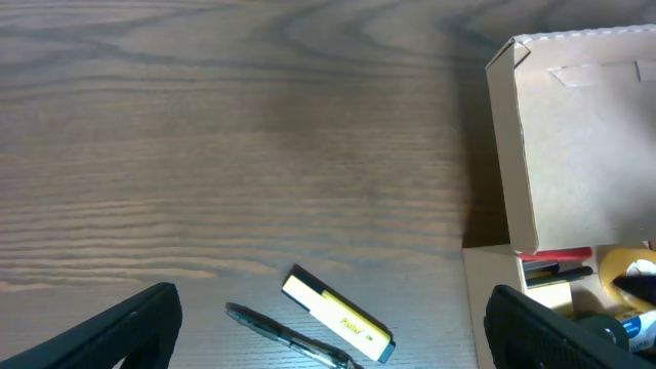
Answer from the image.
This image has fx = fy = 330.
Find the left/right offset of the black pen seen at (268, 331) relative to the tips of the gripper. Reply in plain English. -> The lateral offset of the black pen seen at (268, 331) from the gripper fingertips is 5.7 centimetres to the left.
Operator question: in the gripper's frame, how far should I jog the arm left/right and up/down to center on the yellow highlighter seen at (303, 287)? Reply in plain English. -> Aligning the claw with the yellow highlighter seen at (303, 287) in the end effector's frame takes 2.4 centimetres to the left and 14.7 centimetres down.
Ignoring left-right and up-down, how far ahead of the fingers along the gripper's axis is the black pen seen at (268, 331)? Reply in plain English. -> For the fingertips to be even with the black pen seen at (268, 331), the arm must advance 14.4 centimetres.
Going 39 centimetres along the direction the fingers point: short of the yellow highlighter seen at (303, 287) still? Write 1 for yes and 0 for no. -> 0
